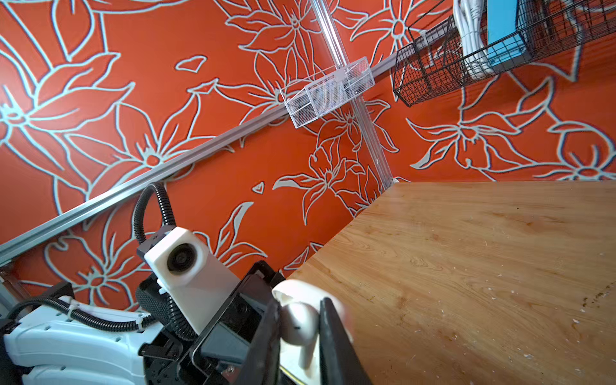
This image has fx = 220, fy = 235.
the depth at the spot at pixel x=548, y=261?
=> About 34.2 centimetres.
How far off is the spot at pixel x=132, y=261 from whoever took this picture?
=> Depth: 53.3 centimetres.
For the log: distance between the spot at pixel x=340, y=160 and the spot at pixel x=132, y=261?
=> 68.6 centimetres or so.
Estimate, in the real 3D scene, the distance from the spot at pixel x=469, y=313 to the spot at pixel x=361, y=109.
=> Just about 68.4 centimetres.
